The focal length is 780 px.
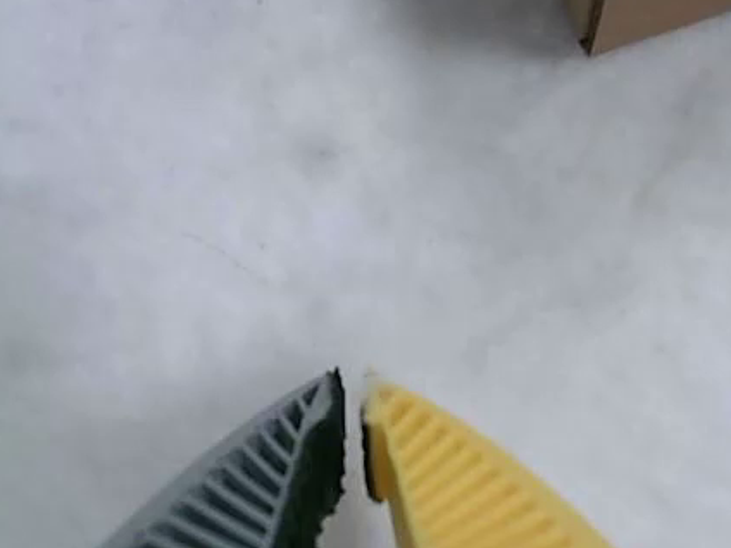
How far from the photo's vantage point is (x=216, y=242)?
0.171 meters

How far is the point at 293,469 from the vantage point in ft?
0.348

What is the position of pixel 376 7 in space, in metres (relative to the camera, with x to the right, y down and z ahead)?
(0.002, -0.059, 0.172)

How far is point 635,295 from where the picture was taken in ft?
0.497

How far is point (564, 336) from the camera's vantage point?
0.153 meters

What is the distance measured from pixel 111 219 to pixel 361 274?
59 mm

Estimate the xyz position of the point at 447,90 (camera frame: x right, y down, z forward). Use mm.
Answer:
(18, -39, 166)

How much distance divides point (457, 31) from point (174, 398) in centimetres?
9.9

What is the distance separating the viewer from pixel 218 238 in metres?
0.171

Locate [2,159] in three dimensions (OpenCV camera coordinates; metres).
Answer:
(-0.084, -0.027, 0.184)

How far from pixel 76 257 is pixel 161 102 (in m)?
0.040

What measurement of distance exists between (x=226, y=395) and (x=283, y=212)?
0.133 feet

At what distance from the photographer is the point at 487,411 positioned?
15.4 centimetres

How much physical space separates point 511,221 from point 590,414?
0.135 feet

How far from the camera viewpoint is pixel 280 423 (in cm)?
11.8

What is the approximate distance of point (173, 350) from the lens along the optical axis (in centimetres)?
16.8

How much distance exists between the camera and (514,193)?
0.160 meters

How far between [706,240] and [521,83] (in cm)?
4.9
